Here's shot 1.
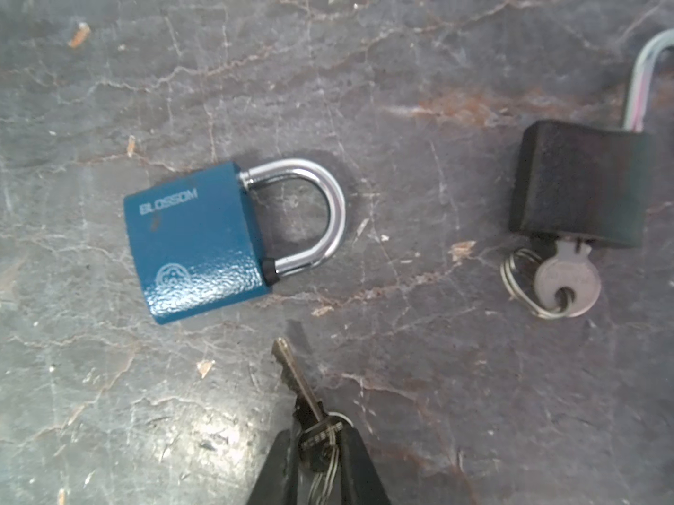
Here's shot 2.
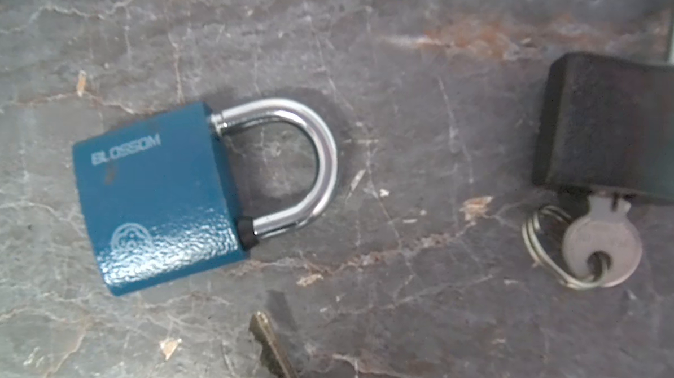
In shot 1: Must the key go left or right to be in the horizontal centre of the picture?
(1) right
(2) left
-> (2) left
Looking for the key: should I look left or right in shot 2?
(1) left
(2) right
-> (2) right
